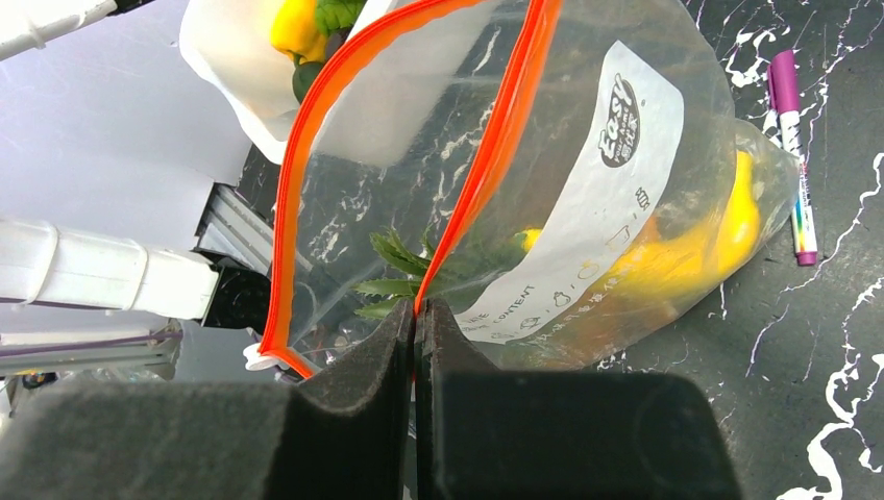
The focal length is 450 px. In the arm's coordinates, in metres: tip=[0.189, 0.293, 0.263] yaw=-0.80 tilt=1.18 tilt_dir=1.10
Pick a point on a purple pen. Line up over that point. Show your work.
Purple pen: pixel (789, 125)
Where the gripper would land: (622, 324)
Error right in the image ≈ 0.117 m
Error up in the image ≈ 0.123 m
Image right, in the arm's axes = (cos(yaw), sin(yaw)) = (cos(-0.80), sin(-0.80)) = (0.697, -0.717)
Image up, in the arm's axes = (-sin(yaw), cos(yaw)) = (0.717, 0.697)
Move = error right · image right + error up · image up = 0.117 · (0.697, -0.717) + 0.123 · (0.717, 0.697) = (0.170, 0.002) m
New position = tip + move = (0.189, 0.293) + (0.170, 0.002) = (0.359, 0.295) m
Length of the move = √(0.170² + 0.002²) = 0.170 m
Lined up already (within 0.02 m)? 0.170 ≥ 0.02, so no
